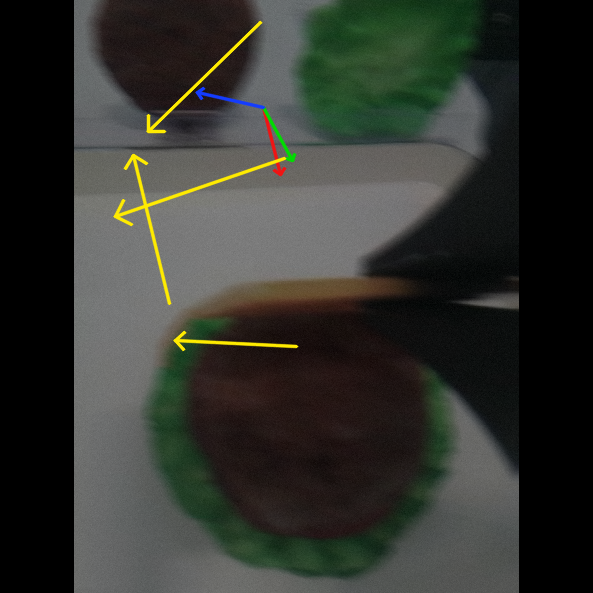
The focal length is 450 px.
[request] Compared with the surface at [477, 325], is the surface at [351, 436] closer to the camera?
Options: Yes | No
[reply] No
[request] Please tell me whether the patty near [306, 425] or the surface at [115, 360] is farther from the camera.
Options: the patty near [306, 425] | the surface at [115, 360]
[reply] the surface at [115, 360]
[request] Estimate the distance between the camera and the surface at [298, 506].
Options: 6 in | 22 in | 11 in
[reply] 6 in
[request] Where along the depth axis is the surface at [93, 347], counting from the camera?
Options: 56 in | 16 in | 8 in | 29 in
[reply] 8 in
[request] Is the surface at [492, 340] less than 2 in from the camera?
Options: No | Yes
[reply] No
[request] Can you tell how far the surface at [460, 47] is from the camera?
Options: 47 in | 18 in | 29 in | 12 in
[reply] 12 in
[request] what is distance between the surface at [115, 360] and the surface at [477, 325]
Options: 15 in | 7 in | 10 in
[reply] 7 in
